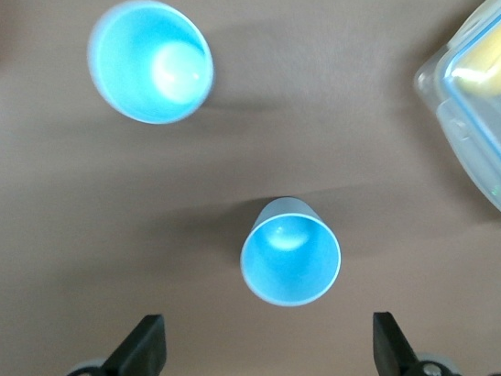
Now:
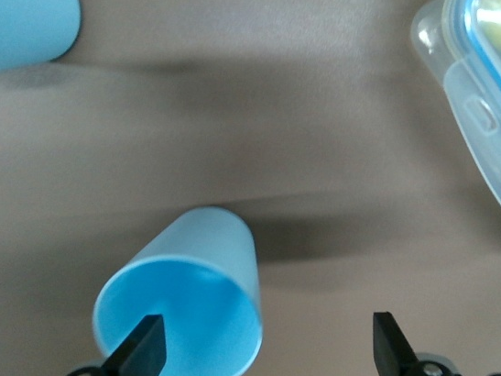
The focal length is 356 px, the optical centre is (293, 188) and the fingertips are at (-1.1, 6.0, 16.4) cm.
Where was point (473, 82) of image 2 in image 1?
[453, 112]
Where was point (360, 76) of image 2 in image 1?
[383, 109]
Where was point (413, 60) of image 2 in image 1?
[416, 100]
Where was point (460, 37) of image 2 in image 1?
[444, 88]
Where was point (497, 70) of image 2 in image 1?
[466, 106]
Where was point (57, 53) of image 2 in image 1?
[202, 102]
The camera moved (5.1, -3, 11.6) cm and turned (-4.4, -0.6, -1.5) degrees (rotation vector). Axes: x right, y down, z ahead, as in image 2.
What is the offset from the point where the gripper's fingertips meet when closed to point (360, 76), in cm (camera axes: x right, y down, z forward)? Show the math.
Same point in image 1: (383, 109)
Lens distortion: small
Without the rotation = (383, 109) rotated by (4.4, 0.6, 1.5) degrees = (391, 82)
Parallax in x = 391 - 360 = 31 px
Pixels from centre = 391 - 293 = 98 px
Depth = (focal length * move right - pixels from centre * move ahead) / parallax = (356 * 5.1 - 98 * 11.6) / 31 = (1815.6 - 1136.8) / 31 = 678.8 / 31 = 21.9 cm
Right of the camera = (x - centre x) * depth / focal length = (360 - 293) * 21.9 / 356 = 4.1 cm
Down from the camera = (y - centre y) * depth / focal length = (76 - 188) * 21.9 / 356 = -6.9 cm
From the fingertips = (right, down, depth) - fingertips = (4.1, -6.9, 21.9) - (-1.1, 6.0, 16.4) = (5.2, -12.9, 5.5) cm
Between the fingers? no
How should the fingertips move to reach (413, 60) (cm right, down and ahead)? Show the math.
Same point in image 1: (416, 100)
Lens distortion: small
Without the rotation = (416, 100) rotated by (4.4, 0.6, 1.5) degrees = (426, 73)
Parallax in x = 426 - 413 = 13 px
Pixels from centre = 426 - 293 = 133 px
Depth = (focal length * move right - pixels from centre * move ahead) / parallax = (356 * 5.1 - 133 * 11.6) / 13 = (1815.6 - 1542.8) / 13 = 272.8 / 13 = 21.0 cm
Right of the camera = (x - centre x) * depth / focal length = (413 - 293) * 21.0 / 356 = 7.1 cm
Down from the camera = (y - centre y) * depth / focal length = (60 - 188) * 21.0 / 356 = -7.6 cm
From the fingertips = (right, down, depth) - fingertips = (7.1, -7.6, 21.0) - (-1.1, 6.0, 16.4) = (8.2, -13.6, 4.6) cm
Between the fingers? no
